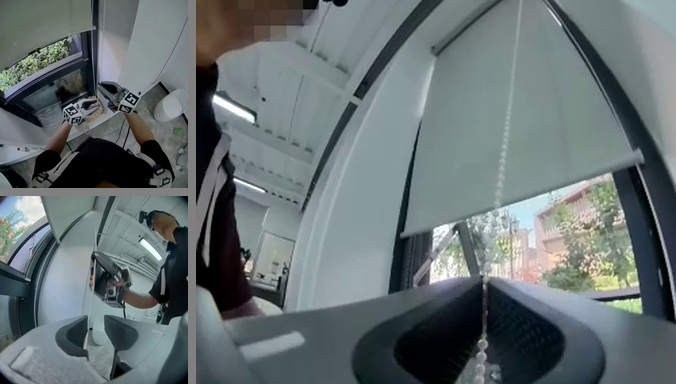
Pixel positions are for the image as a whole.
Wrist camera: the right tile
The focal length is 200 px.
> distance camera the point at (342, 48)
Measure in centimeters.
157 cm or so.
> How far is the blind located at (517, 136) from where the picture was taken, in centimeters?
Roughly 46 cm from the viewpoint.
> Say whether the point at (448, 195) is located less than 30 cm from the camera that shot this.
no
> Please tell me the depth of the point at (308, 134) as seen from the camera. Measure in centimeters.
Maybe 277 cm.
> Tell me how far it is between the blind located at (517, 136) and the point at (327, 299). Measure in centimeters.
Roughly 68 cm in a straight line.
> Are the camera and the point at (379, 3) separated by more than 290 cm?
no
